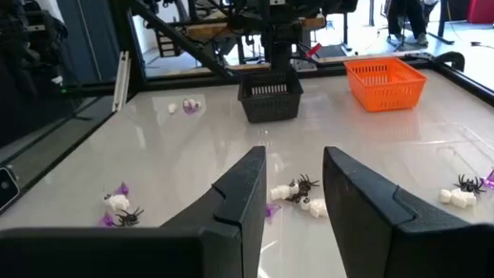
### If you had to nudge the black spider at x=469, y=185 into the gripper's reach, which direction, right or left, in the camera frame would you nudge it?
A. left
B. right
A. left

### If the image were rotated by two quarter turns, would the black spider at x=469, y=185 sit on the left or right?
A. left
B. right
A. left

